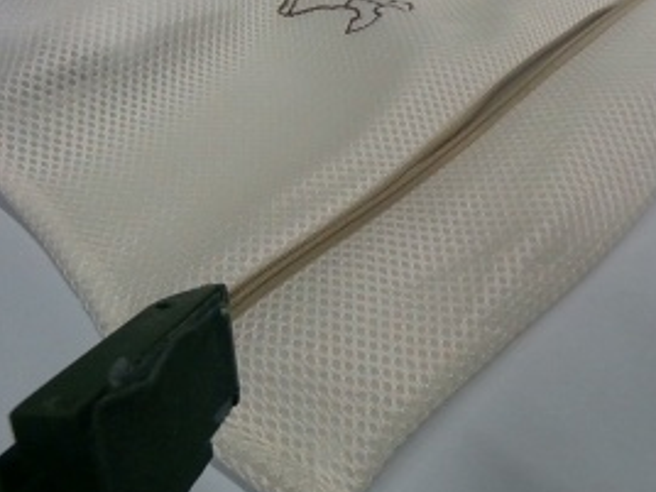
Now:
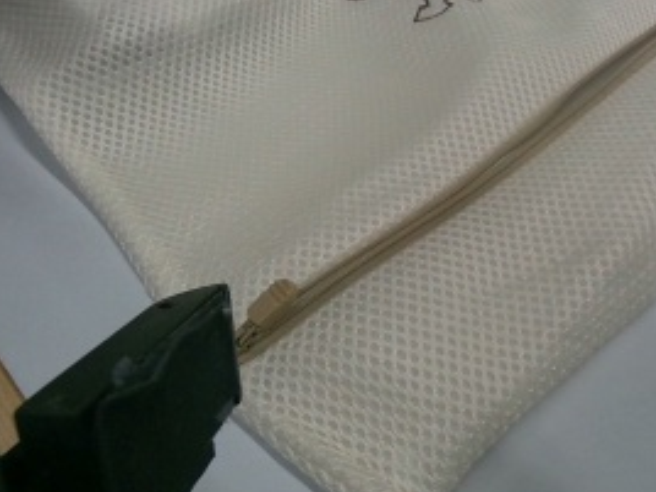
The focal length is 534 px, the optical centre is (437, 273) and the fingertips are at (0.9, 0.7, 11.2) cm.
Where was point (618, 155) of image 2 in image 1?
[538, 146]
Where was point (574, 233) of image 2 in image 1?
[494, 224]
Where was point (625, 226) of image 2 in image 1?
[544, 213]
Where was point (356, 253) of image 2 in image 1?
[283, 255]
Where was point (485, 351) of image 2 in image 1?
[406, 341]
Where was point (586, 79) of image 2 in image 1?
[509, 77]
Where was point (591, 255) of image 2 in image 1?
[510, 243]
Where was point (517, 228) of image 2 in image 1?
[440, 222]
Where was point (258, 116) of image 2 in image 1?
[194, 131]
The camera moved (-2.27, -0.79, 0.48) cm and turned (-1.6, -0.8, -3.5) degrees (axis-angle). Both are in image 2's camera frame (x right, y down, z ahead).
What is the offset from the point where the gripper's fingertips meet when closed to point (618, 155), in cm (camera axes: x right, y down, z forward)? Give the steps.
Match in image 1: (538, 146)
Lens distortion: small
Corrected for the turn = (538, 146) rotated by (1.6, 0.8, 3.5) degrees = (555, 136)
Shift in x = 555 - 618 = -63 px
Pixels from centre = 555 - 437 = 118 px
Depth = (focal length * move right - pixels from centre * move ahead) / shift = (534 * (-2.27) - 118 * 0.48) / (-63) = (-1212.18 - 56.64) / (-63) = -1268.82 / (-63) = 20.1 cm
Right of the camera = (x - centre x) * depth / focal length = (618 - 437) * 20.1 / 534 = 6.8 cm
Down from the camera = (y - centre y) * depth / focal length = (155 - 273) * 20.1 / 534 = -4.4 cm
From the fingertips = (right, down, depth) - fingertips = (6.8, -4.4, 20.1) - (0.9, 0.7, 11.2) = (5.9, -5.1, 8.9) cm
Would the fingertips close on that exact spot? no
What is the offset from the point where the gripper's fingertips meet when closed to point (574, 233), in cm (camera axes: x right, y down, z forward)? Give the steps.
Match in image 1: (494, 224)
Lens distortion: small
Corrected for the turn = (494, 224) rotated by (1.6, 0.8, 3.5) degrees = (505, 213)
Shift in x = 505 - 574 = -69 px
Pixels from centre = 505 - 437 = 68 px
Depth = (focal length * move right - pixels from centre * move ahead) / shift = (534 * (-2.27) - 68 * 0.48) / (-69) = (-1212.18 - 32.64) / (-69) = -1244.82 / (-69) = 18.0 cm
Right of the camera = (x - centre x) * depth / focal length = (574 - 437) * 18.0 / 534 = 4.6 cm
Down from the camera = (y - centre y) * depth / focal length = (233 - 273) * 18.0 / 534 = -1.3 cm
From the fingertips = (right, down, depth) - fingertips = (4.6, -1.3, 18.0) - (0.9, 0.7, 11.2) = (3.7, -2.0, 6.8) cm
Would the fingertips close on that exact spot? no
